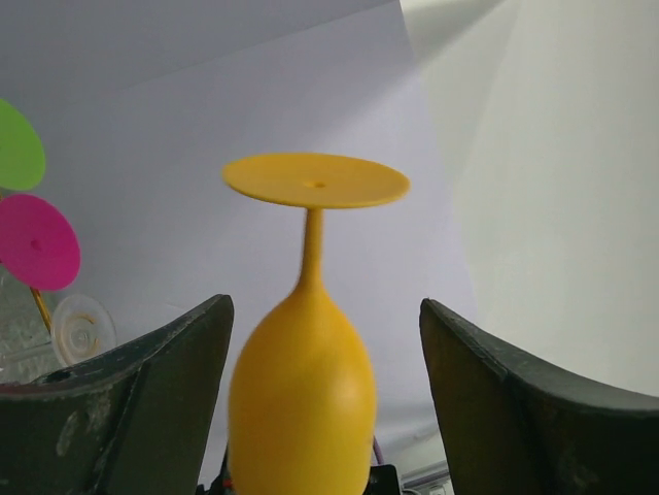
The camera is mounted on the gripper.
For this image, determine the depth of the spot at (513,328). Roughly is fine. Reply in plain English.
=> I'd estimate 1063 mm.
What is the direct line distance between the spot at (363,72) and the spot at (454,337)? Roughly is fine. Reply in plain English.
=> Around 872 mm, point to point.
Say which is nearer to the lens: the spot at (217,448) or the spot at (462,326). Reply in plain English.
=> Closer: the spot at (462,326)
